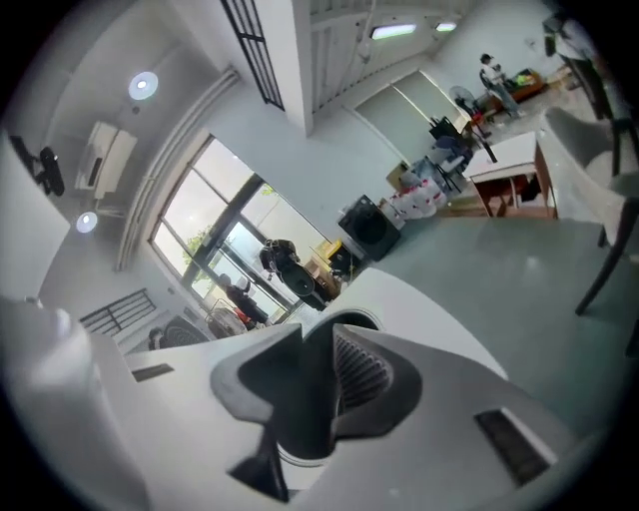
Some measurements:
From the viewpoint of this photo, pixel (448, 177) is 1.97 m away.
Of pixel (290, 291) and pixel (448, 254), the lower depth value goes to pixel (448, 254).
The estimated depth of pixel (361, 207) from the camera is 2.01 m.
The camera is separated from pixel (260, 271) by 3.25 m.
